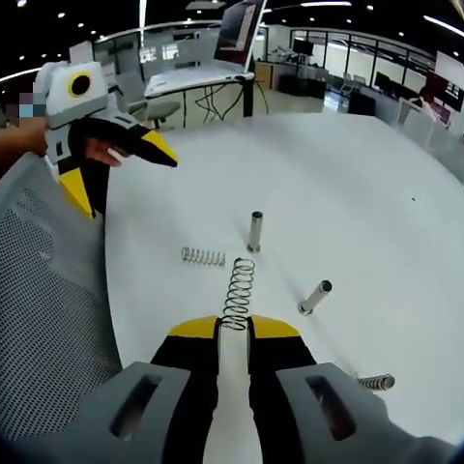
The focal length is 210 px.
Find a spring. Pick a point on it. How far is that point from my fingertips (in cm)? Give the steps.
Where the fingertips would meet: pixel (232, 322), depth ≈ 12.5 cm
Spring: pixel (191, 255), depth ≈ 24.9 cm
Ahead = object depth - fingertip depth = 24.9 - 12.5 = 12.4 cm
Right of the fingertips ≈ -4.7 cm
Down from the fingertips ≈ -2.9 cm
Total distance = √(ahead² + right² + down²) = √(12.4² + (-4.7)² + (-2.9)²) = 13.6 cm
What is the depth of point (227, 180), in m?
0.351
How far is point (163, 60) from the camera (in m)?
3.538
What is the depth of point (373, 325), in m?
0.174
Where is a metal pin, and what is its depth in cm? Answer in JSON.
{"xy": [305, 308], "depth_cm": 19.0}
